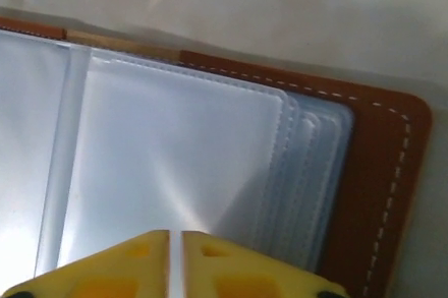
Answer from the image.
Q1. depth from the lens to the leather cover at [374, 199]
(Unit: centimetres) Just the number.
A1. 7.9

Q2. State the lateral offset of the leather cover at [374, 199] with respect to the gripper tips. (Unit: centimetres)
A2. 3.9 right

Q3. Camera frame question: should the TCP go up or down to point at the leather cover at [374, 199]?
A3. up

